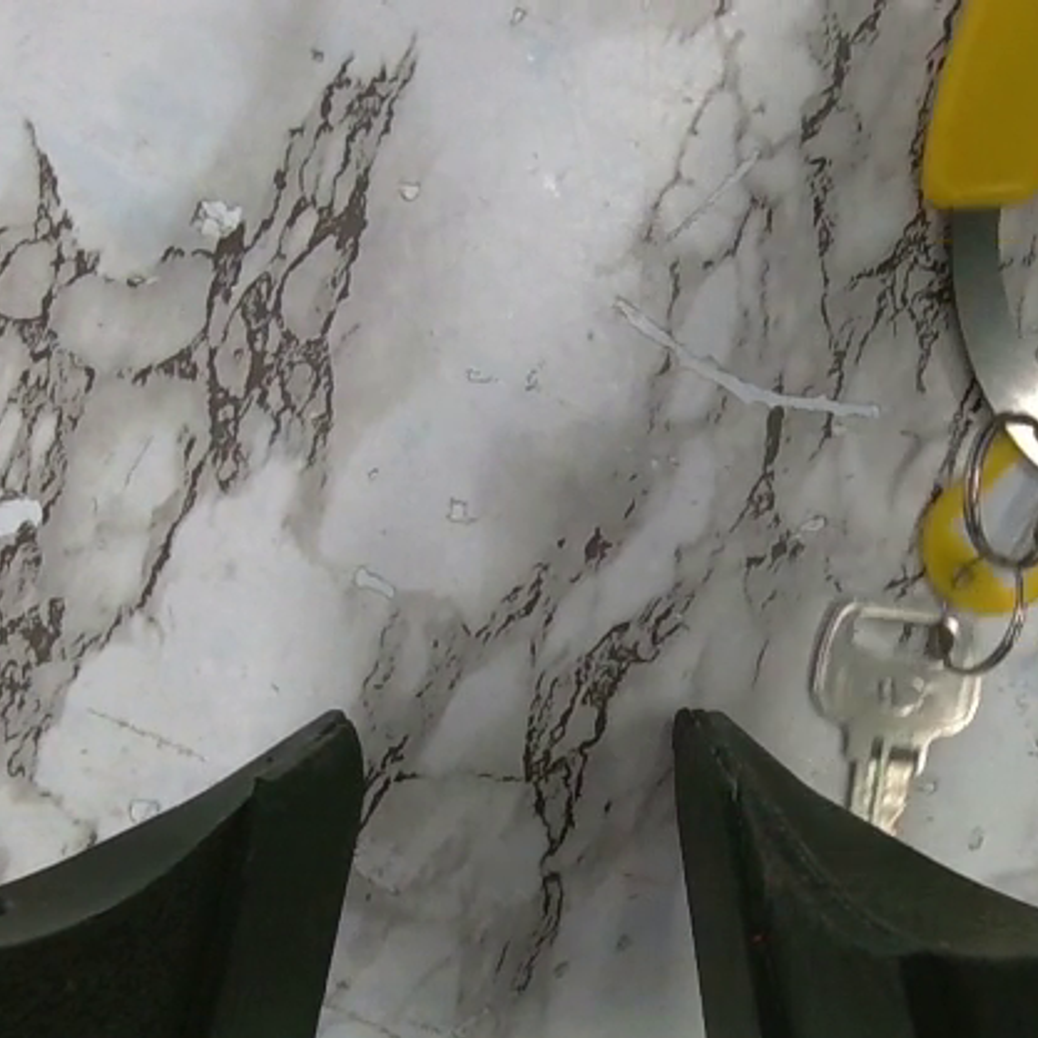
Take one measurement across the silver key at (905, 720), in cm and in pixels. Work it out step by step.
Physical size ≈ 2.3 cm
Edge pixels: (820, 709), (963, 728)
Apparent size = sqrt((963 - 820)^2 + (728 - 709)^2) = 144 px
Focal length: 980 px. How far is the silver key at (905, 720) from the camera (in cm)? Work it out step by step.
Distance from the camera = focal length * physical size / apparent size = 980 * 2.3 / 144 = 15.7 cm
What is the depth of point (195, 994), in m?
0.081
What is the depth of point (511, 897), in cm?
15.5
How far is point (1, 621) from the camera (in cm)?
15.1
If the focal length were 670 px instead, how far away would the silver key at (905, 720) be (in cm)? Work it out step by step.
Distance from the camera = focal length * physical size / apparent size = 670 * 2.3 / 144 = 10.7 cm
